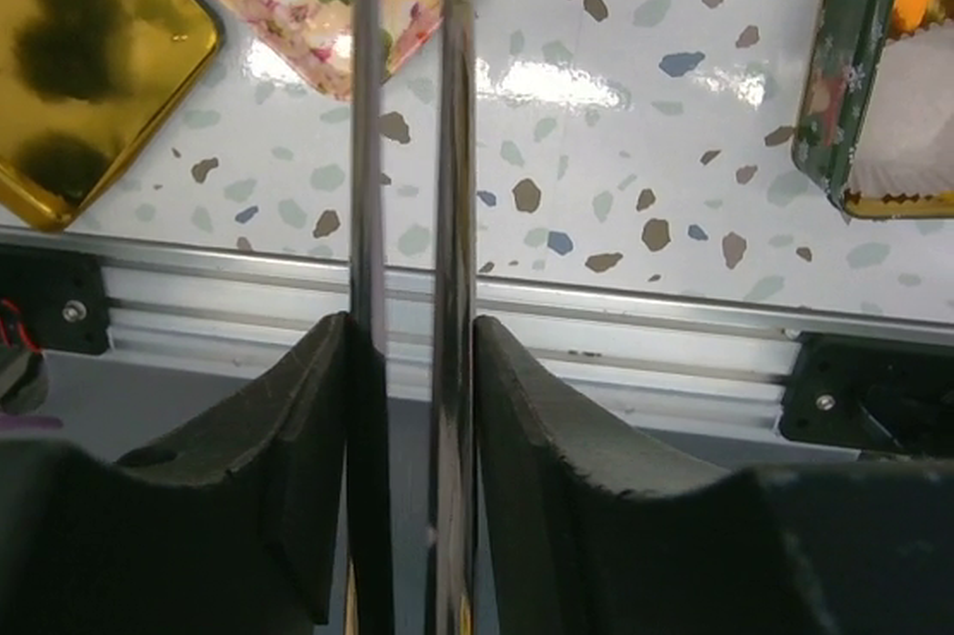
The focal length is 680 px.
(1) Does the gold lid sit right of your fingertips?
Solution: nope
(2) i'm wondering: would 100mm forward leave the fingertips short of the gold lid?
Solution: yep
